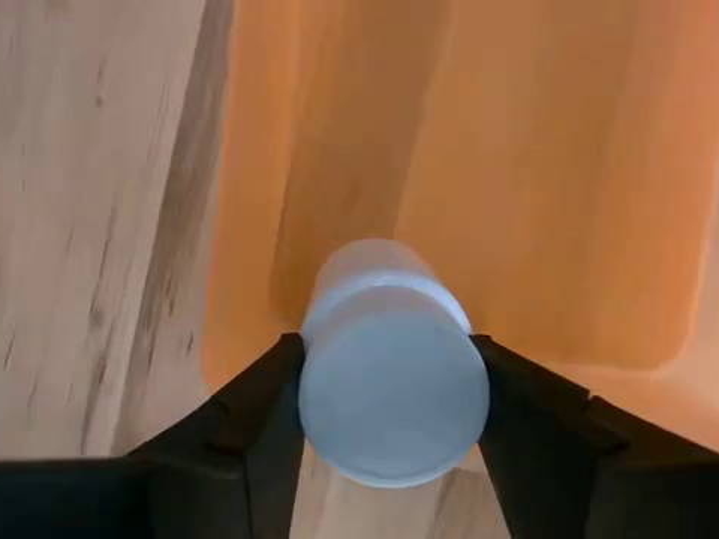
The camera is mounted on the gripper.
[request] How much distance separates the camera from the white-capped pill bottle at (391,381)? Use cm.
[reply] I'd estimate 8.6 centimetres.
[request] Give the depth of pixel (330,490) relative to the camera. Use cm.
[reply] Roughly 19.2 centimetres.
[request] Distance of pixel (486,428) relative to the white-capped pill bottle at (391,381)? Use cm.
[reply] About 2.1 centimetres apart.
[request] Which is farther out, pixel (397,48) or the cap at (315,352)?
[reply] Probably pixel (397,48).
[request] Distance from pixel (66,349) to the cap at (315,352)? Use cm.
[reply] 14.2 centimetres or so.
[request] Need depth of pixel (447,116) from the camera. Use cm.
[reply] Approximately 18.3 centimetres.
[request] What's the depth to pixel (486,428)? Use cm.
[reply] 9.1 centimetres.
[request] For the log: distance between pixel (447,116) and pixel (592,381)? Use cm.
[reply] About 11.8 centimetres, straight-line.
